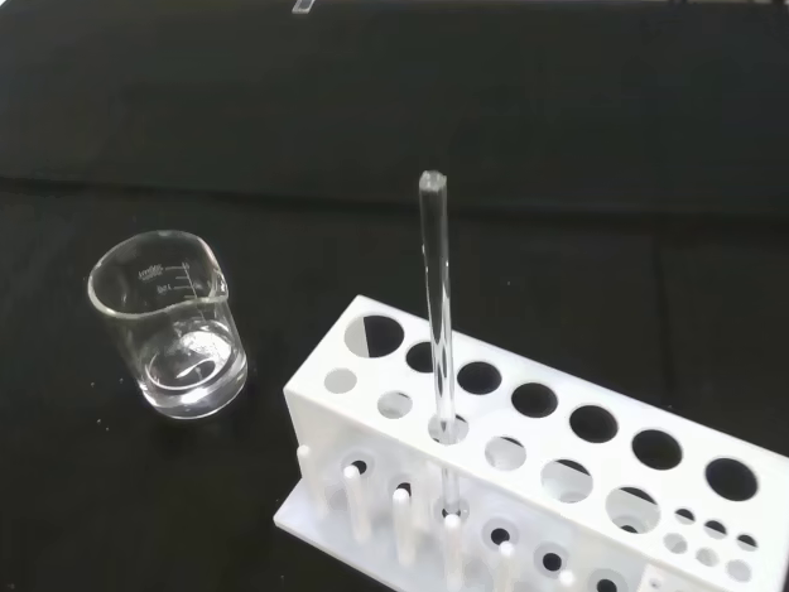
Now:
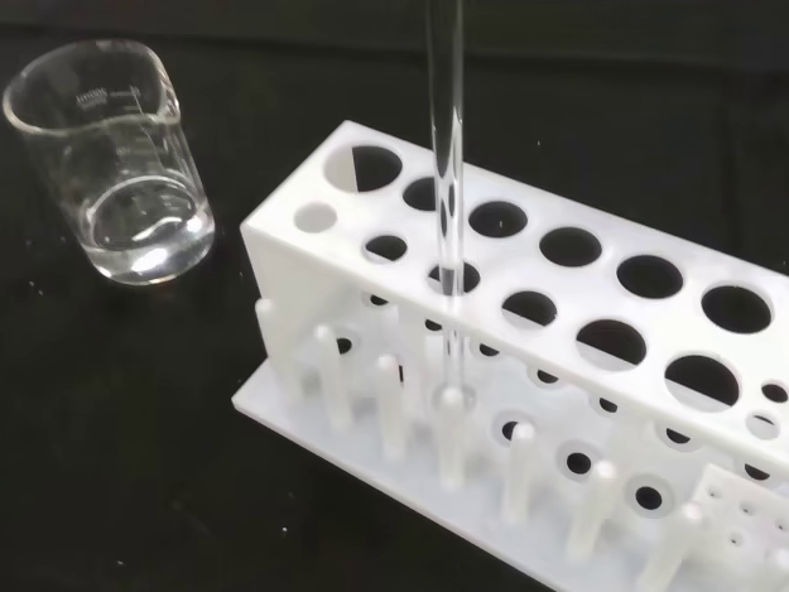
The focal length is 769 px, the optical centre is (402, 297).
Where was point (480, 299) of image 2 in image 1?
[468, 446]
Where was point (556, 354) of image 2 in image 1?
[526, 489]
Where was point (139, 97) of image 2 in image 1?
[188, 269]
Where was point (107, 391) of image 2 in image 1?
[170, 514]
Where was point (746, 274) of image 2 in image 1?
[664, 421]
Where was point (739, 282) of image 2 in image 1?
[659, 427]
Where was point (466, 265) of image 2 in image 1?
[457, 418]
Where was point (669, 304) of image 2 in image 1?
[608, 446]
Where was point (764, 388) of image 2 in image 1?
[677, 512]
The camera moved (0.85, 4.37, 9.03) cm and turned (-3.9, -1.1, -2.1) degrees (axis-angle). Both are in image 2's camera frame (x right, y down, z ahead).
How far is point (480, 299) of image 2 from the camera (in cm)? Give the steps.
In image 1: (468, 446)
Lens distortion: small
Corrected for the turn = (468, 446) rotated by (3.9, 1.1, 2.1) degrees = (478, 395)
Disparity in y = 395 - 299 = 96 px
Pixels from centre = 395 - 297 = 98 px
Depth = (focal length * move down - pixels from centre * move ahead) / disparity = (769 * 4.37 - 98 * 9.03) / 96 = (3360.53 - 884.94) / 96 = 2475.59 / 96 = 25.8 cm
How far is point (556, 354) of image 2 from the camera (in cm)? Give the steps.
In image 1: (526, 489)
Lens distortion: small
Corrected for the turn = (526, 489) rotated by (3.9, 1.1, 2.1) degrees = (533, 439)
Disparity in y = 439 - 354 = 85 px
Pixels from centre = 439 - 297 = 142 px
Depth = (focal length * move down - pixels from centre * move ahead) / disparity = (769 * 4.37 - 142 * 9.03) / 85 = (3360.53 - 1282.26) / 85 = 2078.27 / 85 = 24.5 cm
